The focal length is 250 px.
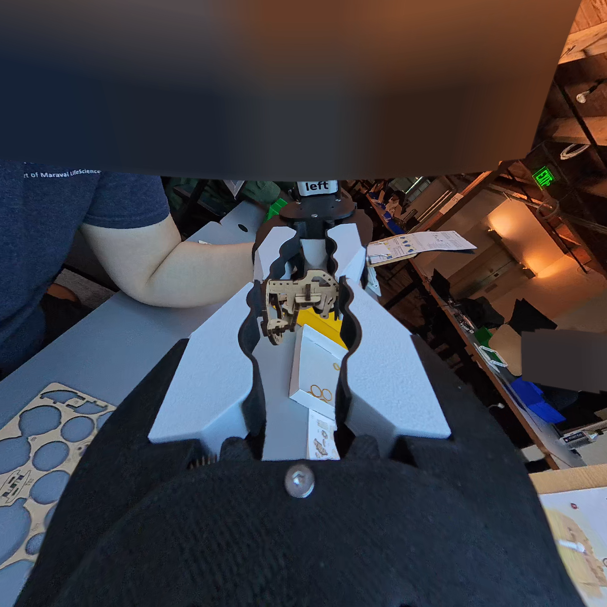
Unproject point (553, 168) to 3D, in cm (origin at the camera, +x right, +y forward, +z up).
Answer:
(430.1, 438.8, 231.8)

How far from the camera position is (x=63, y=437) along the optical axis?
25.1 centimetres

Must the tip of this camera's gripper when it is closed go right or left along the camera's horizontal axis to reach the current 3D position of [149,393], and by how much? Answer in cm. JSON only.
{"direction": "left", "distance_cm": 4.2}

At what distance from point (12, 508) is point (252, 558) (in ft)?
1.008

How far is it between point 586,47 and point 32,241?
14.976 feet

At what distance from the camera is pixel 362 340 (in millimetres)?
90

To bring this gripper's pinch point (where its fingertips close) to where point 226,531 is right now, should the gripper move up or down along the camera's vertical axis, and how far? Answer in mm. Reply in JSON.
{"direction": "down", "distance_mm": 52}

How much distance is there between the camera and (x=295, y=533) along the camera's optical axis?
4.3 cm

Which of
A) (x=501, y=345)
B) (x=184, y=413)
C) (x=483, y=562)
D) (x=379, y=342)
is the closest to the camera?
(x=483, y=562)

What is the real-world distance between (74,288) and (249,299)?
1.331 m

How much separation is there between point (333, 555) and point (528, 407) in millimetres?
2257

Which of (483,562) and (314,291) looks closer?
(483,562)

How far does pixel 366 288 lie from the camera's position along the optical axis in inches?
43.69

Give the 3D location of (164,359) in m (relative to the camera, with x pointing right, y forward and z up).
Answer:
(-0.046, 0.084, -0.019)

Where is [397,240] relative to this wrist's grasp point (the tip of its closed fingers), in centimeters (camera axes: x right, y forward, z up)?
(48.6, 116.2, 31.2)

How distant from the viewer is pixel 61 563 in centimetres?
4.3

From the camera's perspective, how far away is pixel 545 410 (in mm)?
1631

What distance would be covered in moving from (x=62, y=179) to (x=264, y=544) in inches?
12.34

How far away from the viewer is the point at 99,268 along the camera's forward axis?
0.479m

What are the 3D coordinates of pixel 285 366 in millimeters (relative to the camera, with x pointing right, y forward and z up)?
(-35, 512, -127)

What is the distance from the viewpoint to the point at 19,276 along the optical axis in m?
0.241

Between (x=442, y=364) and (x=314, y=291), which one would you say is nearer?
(x=442, y=364)

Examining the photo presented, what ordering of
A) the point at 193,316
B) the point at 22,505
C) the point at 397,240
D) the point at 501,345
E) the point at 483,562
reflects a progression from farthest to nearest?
the point at 501,345, the point at 397,240, the point at 193,316, the point at 22,505, the point at 483,562

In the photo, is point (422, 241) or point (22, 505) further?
point (422, 241)

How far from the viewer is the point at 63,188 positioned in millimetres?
232

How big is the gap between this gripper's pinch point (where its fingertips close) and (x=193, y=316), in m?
0.354

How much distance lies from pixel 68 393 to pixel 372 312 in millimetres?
343
